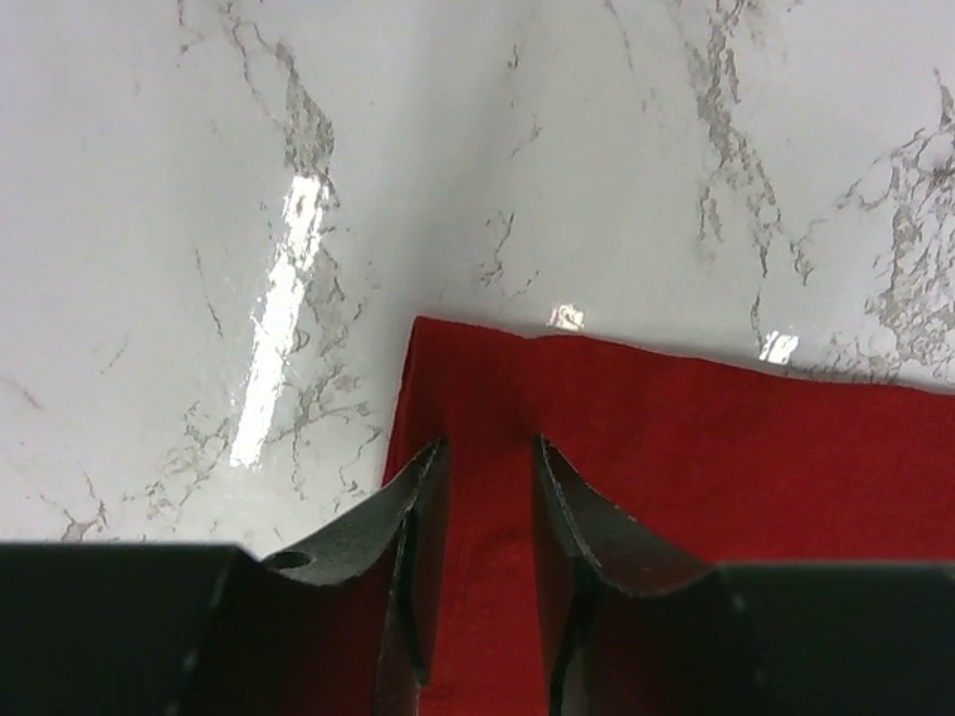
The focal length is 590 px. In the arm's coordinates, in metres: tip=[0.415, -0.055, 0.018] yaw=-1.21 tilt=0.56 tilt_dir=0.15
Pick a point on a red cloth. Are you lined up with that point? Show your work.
Red cloth: at (734, 461)
Going straight down, the gripper lands at: (477, 426)
Offset right in the image ≈ 0.072 m
Offset up in the image ≈ -0.013 m
Image right, in the arm's axes = (cos(yaw), sin(yaw)) = (cos(-1.21), sin(-1.21)) = (0.353, -0.936)
Image up, in the arm's axes = (-sin(yaw), cos(yaw)) = (0.936, 0.353)
Move = offset right × image right + offset up × image up = 0.072 × (0.353, -0.936) + (-0.013) × (0.936, 0.353) = (0.013, -0.072) m
Goal = tip + move = (0.415, -0.055) + (0.013, -0.072) = (0.428, -0.127) m
Length of the move = √(0.013² + (-0.072)²) = 0.073 m
Lined up (within 0.02 m)? 0.073 ≥ 0.02, so no
